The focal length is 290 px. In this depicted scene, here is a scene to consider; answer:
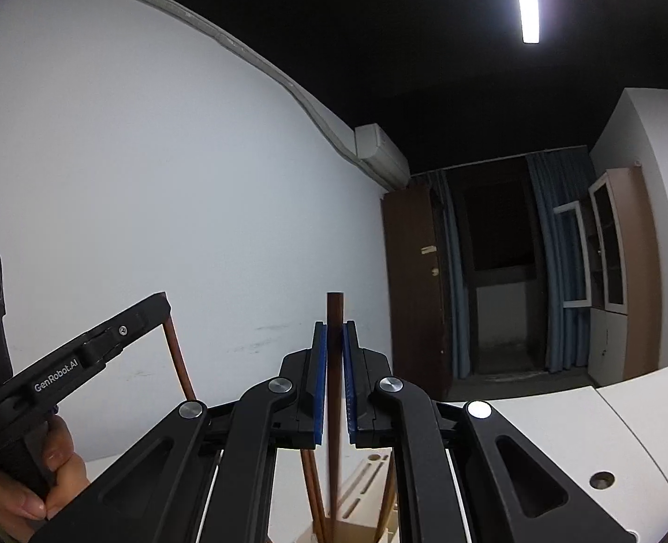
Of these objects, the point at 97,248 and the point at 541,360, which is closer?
the point at 97,248

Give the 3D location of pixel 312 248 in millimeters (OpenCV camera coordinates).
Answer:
(-114, -119, 1509)

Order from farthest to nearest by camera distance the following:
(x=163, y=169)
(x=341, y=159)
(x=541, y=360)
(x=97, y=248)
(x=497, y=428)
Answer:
1. (x=541, y=360)
2. (x=341, y=159)
3. (x=163, y=169)
4. (x=97, y=248)
5. (x=497, y=428)

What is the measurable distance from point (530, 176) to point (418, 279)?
6.046ft

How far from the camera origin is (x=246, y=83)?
1.149m

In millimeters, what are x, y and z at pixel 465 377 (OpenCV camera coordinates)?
(1469, 1200, 2838)

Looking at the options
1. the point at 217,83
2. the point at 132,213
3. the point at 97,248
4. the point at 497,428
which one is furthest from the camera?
the point at 217,83

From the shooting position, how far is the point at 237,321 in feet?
3.366

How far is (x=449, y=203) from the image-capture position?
9.869 feet

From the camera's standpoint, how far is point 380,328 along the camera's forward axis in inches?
86.28

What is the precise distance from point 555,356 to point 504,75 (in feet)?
8.888

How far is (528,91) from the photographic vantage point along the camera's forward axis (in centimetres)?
167.4

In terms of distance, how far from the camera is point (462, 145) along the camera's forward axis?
260.4cm

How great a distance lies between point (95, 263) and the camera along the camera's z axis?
23.05 inches

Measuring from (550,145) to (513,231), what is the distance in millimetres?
1135

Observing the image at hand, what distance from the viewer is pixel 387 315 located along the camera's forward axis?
7.707 feet

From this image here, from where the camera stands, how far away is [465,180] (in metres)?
2.976

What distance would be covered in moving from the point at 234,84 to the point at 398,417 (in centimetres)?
144.5

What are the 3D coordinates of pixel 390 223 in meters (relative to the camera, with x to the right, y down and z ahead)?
(0.487, -0.412, 2.429)

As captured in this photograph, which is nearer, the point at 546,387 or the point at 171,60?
the point at 171,60

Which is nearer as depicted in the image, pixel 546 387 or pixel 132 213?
pixel 132 213

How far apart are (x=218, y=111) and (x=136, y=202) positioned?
1.837ft

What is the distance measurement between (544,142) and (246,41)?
3.018m
